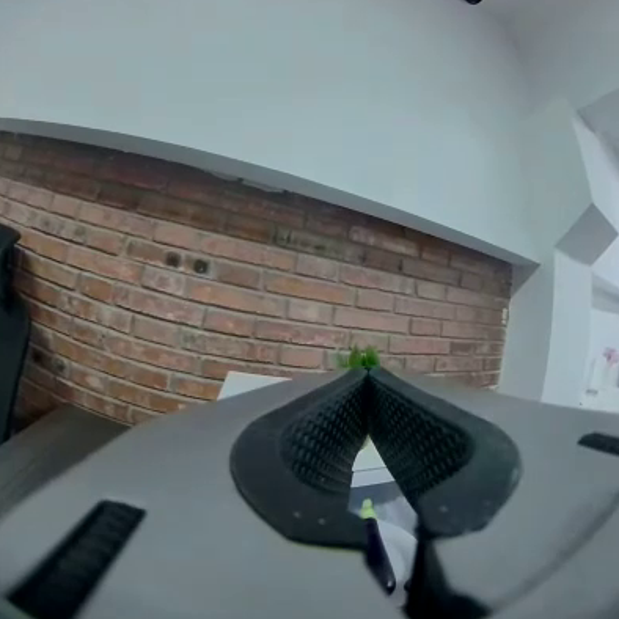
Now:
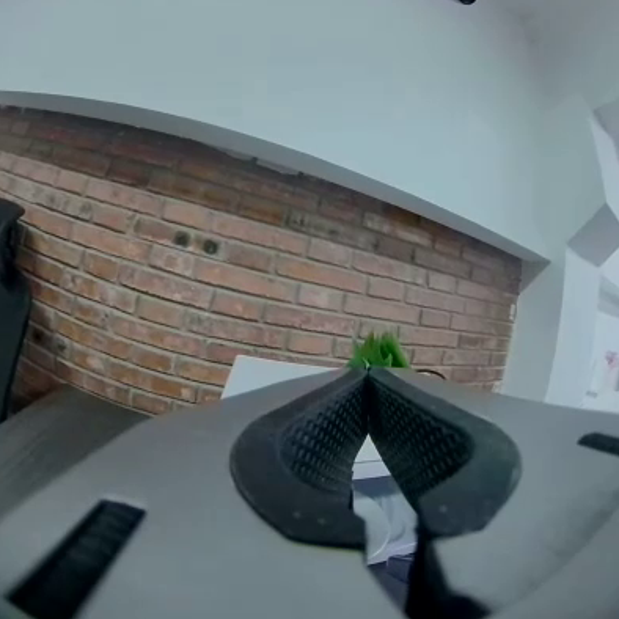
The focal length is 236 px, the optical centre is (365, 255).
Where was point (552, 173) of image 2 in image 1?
[537, 176]
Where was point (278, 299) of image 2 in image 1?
[269, 315]
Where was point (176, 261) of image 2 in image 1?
[168, 281]
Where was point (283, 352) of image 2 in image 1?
[275, 366]
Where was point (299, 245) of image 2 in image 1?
[286, 262]
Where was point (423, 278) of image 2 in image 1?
[411, 288]
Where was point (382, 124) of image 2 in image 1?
[363, 140]
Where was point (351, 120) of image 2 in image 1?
[331, 137]
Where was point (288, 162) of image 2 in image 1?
[272, 181]
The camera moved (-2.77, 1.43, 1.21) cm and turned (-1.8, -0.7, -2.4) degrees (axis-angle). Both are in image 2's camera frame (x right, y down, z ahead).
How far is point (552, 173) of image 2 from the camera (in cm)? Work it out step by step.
In image 1: (537, 176)
Lens distortion: too large to triangulate
Estimated depth ≈ 79.7 cm
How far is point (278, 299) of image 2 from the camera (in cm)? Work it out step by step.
In image 1: (269, 315)
Lens distortion: small
Corrected for the turn = (269, 315) rotated by (1.8, 0.7, 2.4) degrees = (271, 303)
Shift in x = 271 − 278 = -7 px, too small to triangulate
Estimated depth ≈ 53.8 cm
